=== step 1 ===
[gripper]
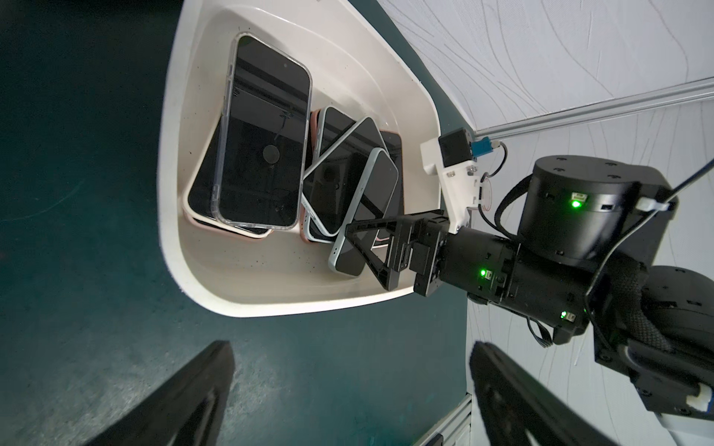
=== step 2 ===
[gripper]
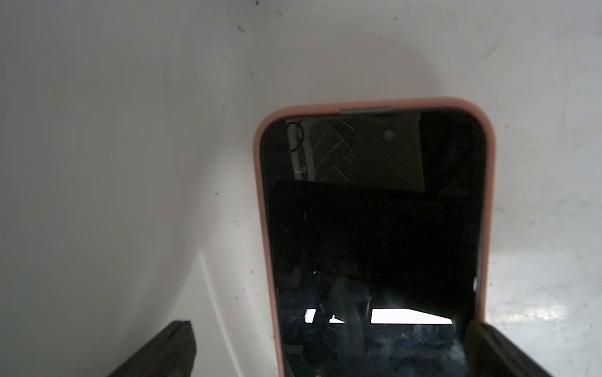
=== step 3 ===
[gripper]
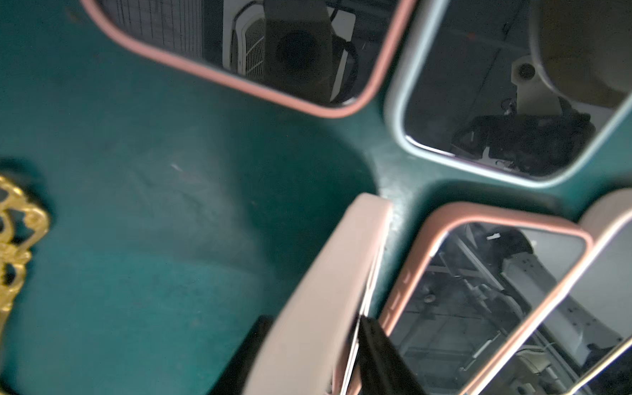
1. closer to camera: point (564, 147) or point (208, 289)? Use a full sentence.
Of point (564, 147) and point (208, 289), the lower depth value goes to point (564, 147).
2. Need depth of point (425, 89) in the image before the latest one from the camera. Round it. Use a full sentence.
Point (425, 89) in the image before the latest one lies at roughly 9 cm from the camera.
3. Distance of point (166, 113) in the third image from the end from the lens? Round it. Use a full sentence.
The estimated depth of point (166, 113) in the third image from the end from the camera is 14 cm.
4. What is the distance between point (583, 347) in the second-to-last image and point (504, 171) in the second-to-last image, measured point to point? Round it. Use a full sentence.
The segment joining point (583, 347) in the second-to-last image and point (504, 171) in the second-to-last image has a length of 7 cm.
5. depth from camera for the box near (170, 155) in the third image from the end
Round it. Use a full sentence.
The range from the camera to the box near (170, 155) in the third image from the end is 14 cm.
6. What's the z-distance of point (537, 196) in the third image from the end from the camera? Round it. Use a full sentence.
Measured from the camera, point (537, 196) in the third image from the end is 17 cm away.
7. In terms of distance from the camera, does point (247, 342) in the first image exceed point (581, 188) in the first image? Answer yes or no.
yes
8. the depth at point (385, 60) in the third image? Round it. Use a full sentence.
Along the camera's viewing axis, point (385, 60) in the third image is 7 cm out.
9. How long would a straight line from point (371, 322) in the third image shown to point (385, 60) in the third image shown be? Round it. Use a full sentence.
The direct distance between point (371, 322) in the third image shown and point (385, 60) in the third image shown works out to 8 cm.
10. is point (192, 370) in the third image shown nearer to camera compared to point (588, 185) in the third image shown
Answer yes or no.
no
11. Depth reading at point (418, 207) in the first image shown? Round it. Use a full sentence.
In camera coordinates, point (418, 207) in the first image shown has a depth of 41 cm.
